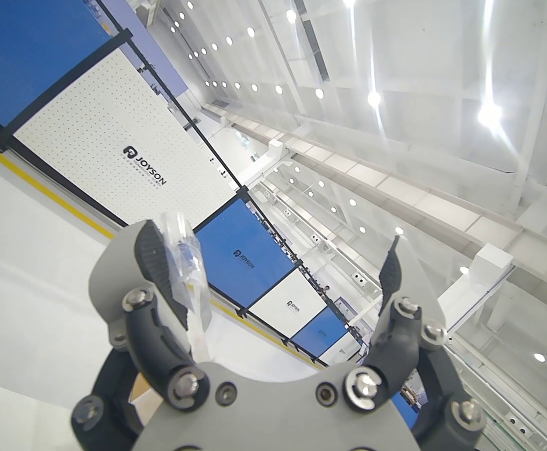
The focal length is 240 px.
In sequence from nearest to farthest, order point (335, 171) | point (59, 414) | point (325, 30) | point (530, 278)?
point (59, 414), point (530, 278), point (325, 30), point (335, 171)

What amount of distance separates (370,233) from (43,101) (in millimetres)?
13326

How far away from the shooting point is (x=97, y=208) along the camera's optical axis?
6.551ft

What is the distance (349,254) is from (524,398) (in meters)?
9.338

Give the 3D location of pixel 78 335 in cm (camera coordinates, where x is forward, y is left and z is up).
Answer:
(114.9, 96.9, -54.8)

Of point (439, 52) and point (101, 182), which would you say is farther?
point (439, 52)

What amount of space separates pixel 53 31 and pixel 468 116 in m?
9.155

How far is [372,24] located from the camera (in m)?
7.120

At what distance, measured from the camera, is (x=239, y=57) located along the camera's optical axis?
13.425 meters

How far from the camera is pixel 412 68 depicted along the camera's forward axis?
23.286ft

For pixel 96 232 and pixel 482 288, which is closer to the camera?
pixel 96 232

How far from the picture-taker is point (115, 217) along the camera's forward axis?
2.083 metres

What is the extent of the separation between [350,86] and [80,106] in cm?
1002.1

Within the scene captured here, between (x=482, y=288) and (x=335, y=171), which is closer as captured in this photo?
(x=482, y=288)

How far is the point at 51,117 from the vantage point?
1.595 meters

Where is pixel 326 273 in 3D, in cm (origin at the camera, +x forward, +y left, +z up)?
(1224.7, -276.9, -247.3)

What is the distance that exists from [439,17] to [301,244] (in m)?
10.074

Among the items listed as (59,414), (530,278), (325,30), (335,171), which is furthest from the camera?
(335,171)

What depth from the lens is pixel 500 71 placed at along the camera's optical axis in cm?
531.5

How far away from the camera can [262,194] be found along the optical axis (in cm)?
1489.5

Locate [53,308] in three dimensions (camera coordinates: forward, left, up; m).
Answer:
(1.133, 1.084, -0.410)

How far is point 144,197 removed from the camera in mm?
2099

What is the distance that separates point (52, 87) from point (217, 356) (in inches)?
93.03
